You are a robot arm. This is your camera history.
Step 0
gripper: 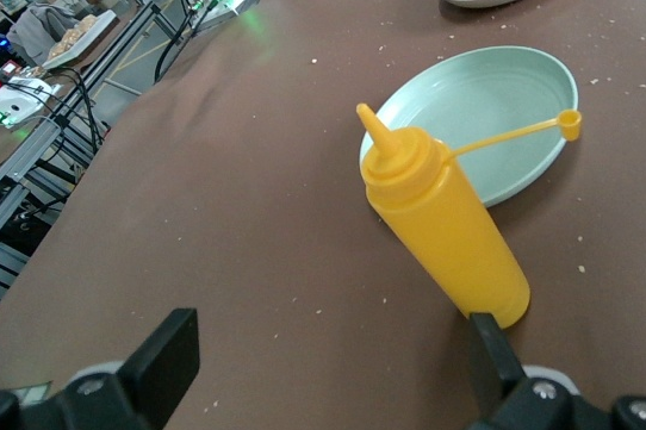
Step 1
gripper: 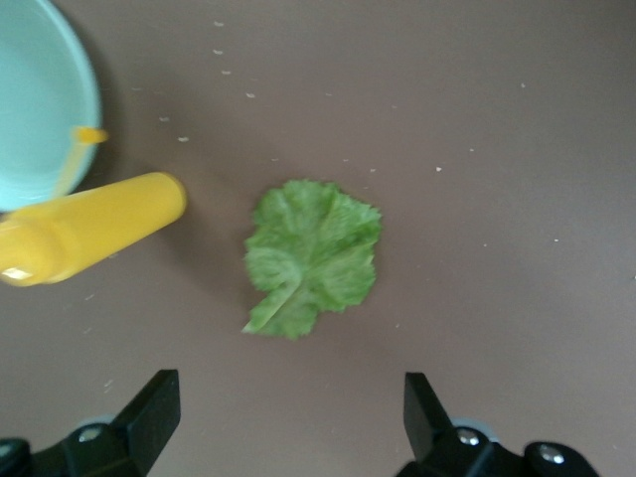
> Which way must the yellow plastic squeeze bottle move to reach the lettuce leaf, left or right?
right
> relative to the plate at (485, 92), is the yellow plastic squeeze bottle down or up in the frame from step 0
down
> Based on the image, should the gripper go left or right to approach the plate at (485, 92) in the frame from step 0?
right
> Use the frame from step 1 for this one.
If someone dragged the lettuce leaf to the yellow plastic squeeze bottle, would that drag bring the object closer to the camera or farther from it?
closer
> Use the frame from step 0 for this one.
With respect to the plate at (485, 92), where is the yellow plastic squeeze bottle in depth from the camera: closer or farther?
closer
